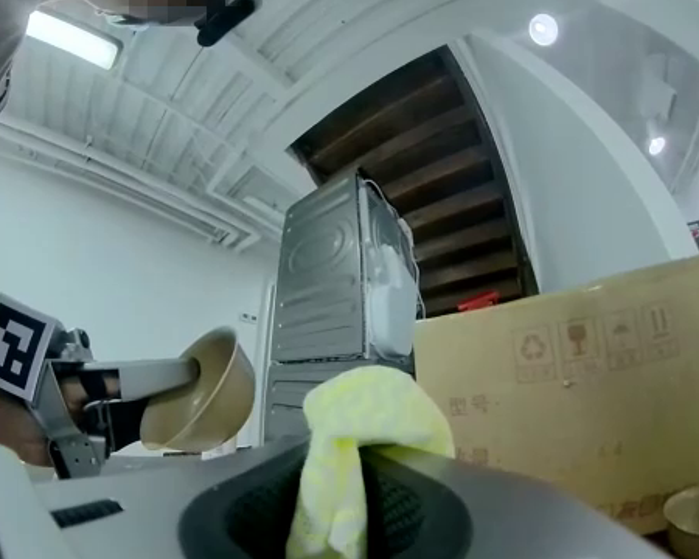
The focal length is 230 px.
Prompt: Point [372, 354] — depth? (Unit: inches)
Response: The distance between the camera and point [372, 354] comes out to 27.3 in.

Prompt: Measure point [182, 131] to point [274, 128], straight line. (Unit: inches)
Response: The distance from point [182, 131] to point [274, 128] is 33.3 in.

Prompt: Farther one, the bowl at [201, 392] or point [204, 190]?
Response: From the camera's viewpoint, the farther of the bowl at [201, 392] and point [204, 190] is point [204, 190].

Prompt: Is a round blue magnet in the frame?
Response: No.

